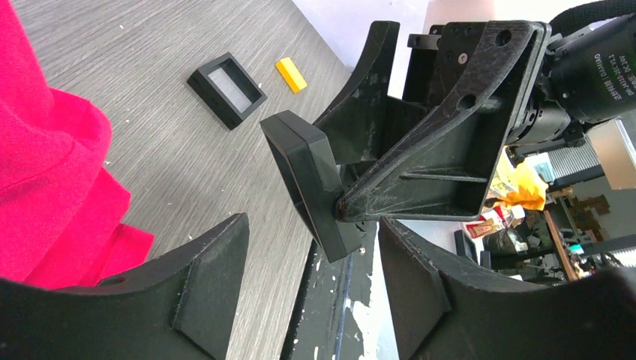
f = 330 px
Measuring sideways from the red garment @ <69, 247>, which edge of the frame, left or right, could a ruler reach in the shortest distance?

Left.

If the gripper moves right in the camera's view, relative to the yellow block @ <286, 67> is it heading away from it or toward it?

Away from it.

